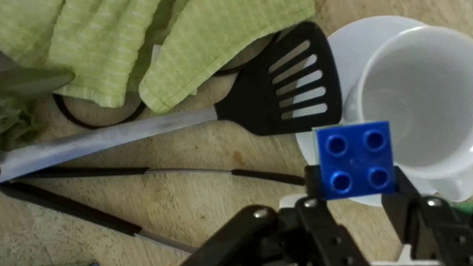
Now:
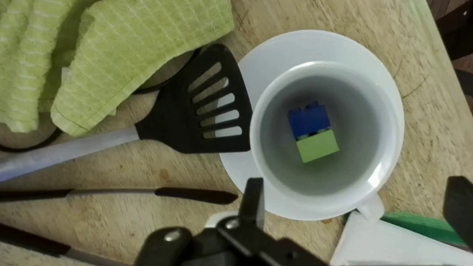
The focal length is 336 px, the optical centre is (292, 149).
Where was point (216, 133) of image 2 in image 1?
[294, 114]
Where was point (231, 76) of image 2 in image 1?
[320, 53]
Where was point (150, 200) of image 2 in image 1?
[222, 183]
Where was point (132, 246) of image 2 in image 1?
[202, 229]
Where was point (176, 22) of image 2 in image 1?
[263, 5]
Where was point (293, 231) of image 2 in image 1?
[364, 219]
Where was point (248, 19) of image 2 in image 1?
[325, 6]
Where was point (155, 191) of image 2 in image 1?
[231, 171]
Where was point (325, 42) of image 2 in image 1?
[402, 28]
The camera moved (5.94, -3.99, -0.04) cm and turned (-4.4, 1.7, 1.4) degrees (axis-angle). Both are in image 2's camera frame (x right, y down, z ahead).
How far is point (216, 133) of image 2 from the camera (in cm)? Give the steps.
Same point in image 1: (294, 114)
Lens distortion: small
With the camera's turn undone = (294, 114) rotated by (4.4, -1.7, -1.4) degrees = (283, 88)
Disparity in x = 283 − 216 = 67 px
Pixels from centre = 283 − 292 = -9 px
Depth = (focal length × move right − pixels from centre × move ahead) ÷ disparity = (336 × 5.94 − (-9) × (-0.04)) ÷ 67 = (1995.84 − 0.36) ÷ 67 = 1995.48 ÷ 67 = 29.8 cm
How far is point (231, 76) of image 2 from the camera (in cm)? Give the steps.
Same point in image 1: (320, 53)
Lens distortion: small
With the camera's turn undone = (320, 53) rotated by (4.4, -1.7, -1.4) degrees = (308, 24)
Disparity in x = 308 − 231 = 77 px
Pixels from centre = 308 − 292 = 16 px
Depth = (focal length × move right − pixels from centre × move ahead) ÷ disparity = (336 × 5.94 − 16 × (-0.04)) ÷ 77 = (1995.84 − (-0.64)) ÷ 77 = 1996.48 ÷ 77 = 25.9 cm
